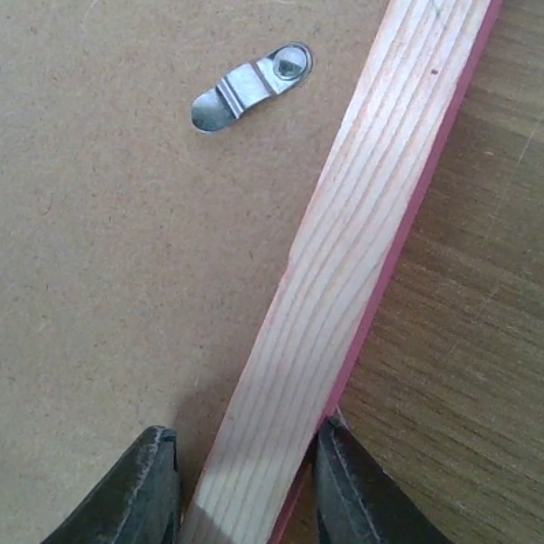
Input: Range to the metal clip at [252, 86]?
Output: Estimated at 10.8 centimetres.
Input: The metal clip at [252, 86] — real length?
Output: It comes to about 2.8 centimetres.
